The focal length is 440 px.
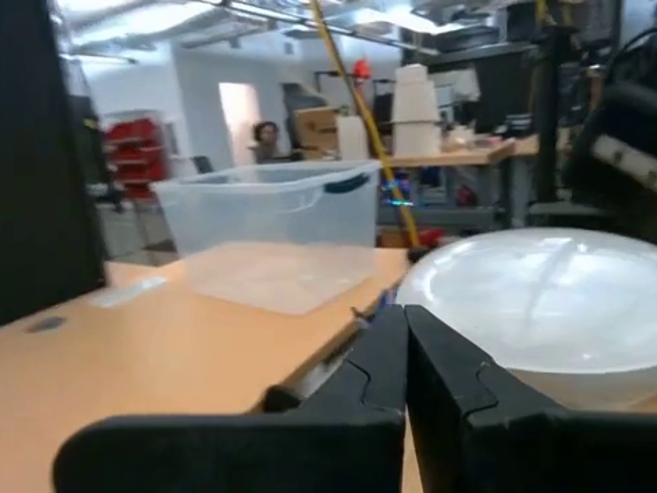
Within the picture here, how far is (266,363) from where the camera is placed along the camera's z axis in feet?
2.291

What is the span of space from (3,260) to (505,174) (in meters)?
2.388

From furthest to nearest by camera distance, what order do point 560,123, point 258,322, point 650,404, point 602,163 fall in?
point 560,123, point 258,322, point 650,404, point 602,163

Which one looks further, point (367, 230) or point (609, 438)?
point (367, 230)

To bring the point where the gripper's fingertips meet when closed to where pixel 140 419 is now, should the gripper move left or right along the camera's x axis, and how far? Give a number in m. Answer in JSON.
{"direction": "left", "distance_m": 0.035}

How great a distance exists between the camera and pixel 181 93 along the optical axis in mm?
5612

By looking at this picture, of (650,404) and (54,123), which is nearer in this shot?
(650,404)

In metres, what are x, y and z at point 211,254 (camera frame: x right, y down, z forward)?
(-0.243, 0.016, 0.959)

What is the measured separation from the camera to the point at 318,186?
0.787 metres

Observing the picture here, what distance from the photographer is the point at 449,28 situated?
5373 mm

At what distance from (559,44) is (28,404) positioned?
1184mm

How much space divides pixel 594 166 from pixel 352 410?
23.1 cm

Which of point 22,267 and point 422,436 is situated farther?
point 22,267

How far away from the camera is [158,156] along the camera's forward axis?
5.768 m

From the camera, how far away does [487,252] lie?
6.22 inches

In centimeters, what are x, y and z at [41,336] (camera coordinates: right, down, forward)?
(-56.6, 17.8, 92.5)

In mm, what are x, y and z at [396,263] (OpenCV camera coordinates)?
(165, 41, 1061)

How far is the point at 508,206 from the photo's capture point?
8.454 ft

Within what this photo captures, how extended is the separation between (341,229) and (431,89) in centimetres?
164.7

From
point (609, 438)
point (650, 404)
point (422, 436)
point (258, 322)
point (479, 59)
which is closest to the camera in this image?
point (609, 438)

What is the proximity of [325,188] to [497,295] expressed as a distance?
26.46 inches

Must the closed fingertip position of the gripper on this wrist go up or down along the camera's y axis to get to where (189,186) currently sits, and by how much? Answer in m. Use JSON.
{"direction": "up", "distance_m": 0.139}

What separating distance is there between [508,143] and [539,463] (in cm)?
266.6

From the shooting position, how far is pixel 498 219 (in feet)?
7.594

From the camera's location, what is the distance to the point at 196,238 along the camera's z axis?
0.970 m

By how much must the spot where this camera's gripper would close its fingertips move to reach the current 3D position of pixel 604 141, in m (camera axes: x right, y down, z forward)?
(0.125, -0.075, 0.113)

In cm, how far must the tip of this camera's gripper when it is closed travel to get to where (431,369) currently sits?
3.5
